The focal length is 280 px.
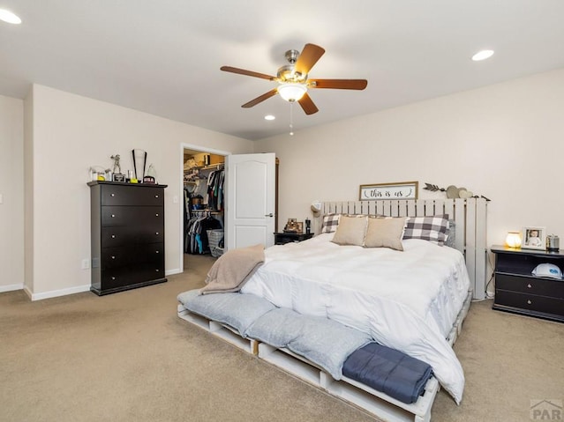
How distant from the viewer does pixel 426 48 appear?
2431mm

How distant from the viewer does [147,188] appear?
3778 millimetres

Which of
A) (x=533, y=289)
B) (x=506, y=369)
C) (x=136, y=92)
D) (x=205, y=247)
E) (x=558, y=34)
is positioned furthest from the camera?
(x=205, y=247)

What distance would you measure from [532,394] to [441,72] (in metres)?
2.84

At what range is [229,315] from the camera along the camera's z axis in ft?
6.94

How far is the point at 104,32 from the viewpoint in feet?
7.29

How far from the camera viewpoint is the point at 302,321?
6.13 ft

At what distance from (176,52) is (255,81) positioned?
0.87m

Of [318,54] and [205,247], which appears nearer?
[318,54]

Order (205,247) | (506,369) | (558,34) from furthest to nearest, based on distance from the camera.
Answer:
(205,247) > (558,34) > (506,369)

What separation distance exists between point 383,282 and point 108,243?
3233 millimetres

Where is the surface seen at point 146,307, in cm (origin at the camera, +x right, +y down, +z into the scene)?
(-144, 103, 296)

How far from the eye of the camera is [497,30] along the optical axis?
2177 mm

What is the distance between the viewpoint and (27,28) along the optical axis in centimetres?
218

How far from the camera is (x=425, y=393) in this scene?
1.35 metres

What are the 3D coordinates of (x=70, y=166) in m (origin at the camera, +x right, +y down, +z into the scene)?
(-2.63, -0.56, 3.43)

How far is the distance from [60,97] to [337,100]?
3.42m

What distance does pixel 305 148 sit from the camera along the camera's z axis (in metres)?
4.91

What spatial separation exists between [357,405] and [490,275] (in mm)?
2767

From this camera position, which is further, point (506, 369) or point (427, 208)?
point (427, 208)

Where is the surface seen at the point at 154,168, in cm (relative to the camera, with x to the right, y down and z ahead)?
(-194, -64, 420)

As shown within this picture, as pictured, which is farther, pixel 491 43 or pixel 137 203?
pixel 137 203

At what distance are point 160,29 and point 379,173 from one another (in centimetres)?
319
